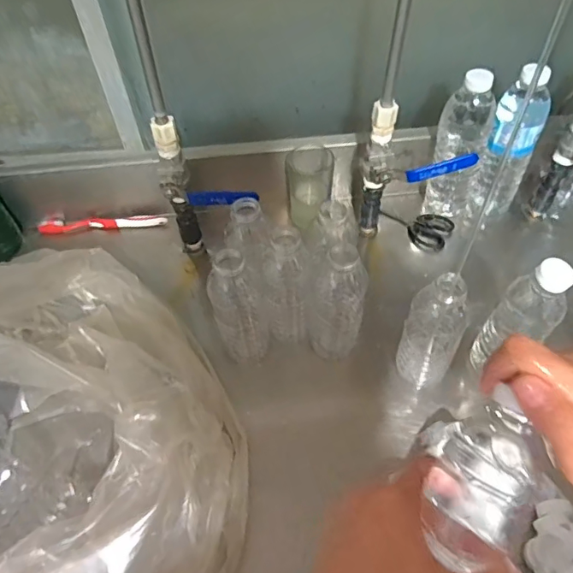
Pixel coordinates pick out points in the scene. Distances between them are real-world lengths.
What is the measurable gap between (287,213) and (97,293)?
28.6cm

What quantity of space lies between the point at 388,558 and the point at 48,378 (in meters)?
0.44

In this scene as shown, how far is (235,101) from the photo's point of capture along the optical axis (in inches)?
29.14

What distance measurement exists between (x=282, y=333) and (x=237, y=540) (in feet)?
0.76

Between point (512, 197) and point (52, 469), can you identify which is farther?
point (512, 197)

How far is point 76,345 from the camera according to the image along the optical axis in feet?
1.90

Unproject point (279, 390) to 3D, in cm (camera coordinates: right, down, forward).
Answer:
(-0.9, 12.9, 61.8)

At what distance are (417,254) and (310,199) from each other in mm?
168

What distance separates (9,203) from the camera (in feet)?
2.29

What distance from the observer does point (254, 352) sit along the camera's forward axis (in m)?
0.59

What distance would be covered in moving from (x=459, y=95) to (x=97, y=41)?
459 millimetres

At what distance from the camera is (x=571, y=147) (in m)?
0.61

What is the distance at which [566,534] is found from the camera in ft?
1.51

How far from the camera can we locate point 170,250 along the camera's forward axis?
702 mm

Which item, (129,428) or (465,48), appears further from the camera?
(465,48)

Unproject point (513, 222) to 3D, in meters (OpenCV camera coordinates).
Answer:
(0.333, -0.093, 0.732)

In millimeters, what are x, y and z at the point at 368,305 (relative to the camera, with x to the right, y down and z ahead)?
(114, 27, 699)

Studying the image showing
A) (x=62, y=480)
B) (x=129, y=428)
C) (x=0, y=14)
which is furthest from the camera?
(x=0, y=14)

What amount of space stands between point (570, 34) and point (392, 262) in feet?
1.34

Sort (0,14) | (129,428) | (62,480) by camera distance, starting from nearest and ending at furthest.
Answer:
(129,428) < (62,480) < (0,14)

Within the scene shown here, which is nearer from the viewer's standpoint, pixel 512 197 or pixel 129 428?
pixel 129 428

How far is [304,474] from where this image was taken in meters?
0.59

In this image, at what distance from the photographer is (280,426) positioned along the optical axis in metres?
0.60
